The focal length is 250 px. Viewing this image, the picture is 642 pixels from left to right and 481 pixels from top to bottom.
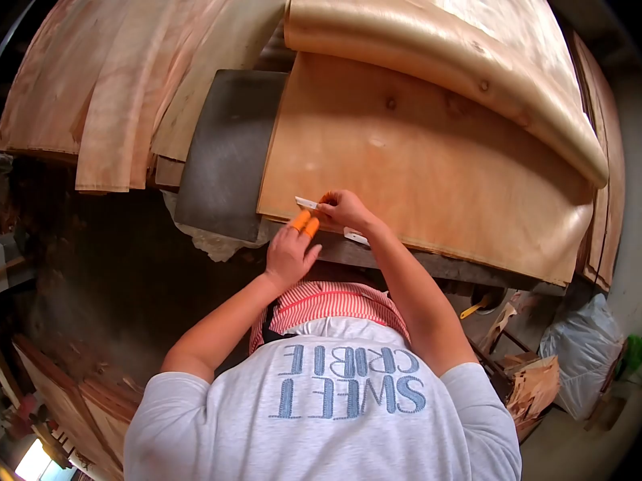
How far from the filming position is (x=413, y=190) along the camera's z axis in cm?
51.1

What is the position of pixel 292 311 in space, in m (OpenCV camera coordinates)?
(-0.050, 0.123, 0.415)

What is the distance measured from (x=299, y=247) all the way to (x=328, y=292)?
3.81 inches

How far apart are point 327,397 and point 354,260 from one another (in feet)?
1.216

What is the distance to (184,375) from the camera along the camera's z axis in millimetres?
230

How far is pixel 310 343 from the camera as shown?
0.247 m

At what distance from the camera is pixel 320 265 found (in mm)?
803

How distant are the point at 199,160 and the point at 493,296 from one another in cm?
97.5

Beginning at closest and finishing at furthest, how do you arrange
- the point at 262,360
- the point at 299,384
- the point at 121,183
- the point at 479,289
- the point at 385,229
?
the point at 299,384, the point at 262,360, the point at 385,229, the point at 121,183, the point at 479,289

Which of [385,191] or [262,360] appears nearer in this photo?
[262,360]

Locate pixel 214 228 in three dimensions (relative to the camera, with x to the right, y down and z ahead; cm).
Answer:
(-23.4, -2.9, 51.0)

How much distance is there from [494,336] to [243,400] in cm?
201.2

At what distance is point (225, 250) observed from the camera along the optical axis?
112.9cm

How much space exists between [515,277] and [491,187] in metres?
0.328

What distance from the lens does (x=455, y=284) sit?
76.3cm

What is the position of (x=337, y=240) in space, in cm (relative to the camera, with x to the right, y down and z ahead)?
(3.5, -0.1, 52.5)

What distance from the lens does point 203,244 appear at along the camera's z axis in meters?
1.086

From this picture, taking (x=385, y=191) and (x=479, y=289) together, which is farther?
(x=479, y=289)

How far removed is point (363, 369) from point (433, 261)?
16.75 inches

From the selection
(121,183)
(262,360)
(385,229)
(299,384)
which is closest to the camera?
(299,384)

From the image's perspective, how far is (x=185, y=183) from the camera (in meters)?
0.495

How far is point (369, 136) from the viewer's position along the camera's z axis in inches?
18.96

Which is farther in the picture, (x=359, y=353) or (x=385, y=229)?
(x=385, y=229)
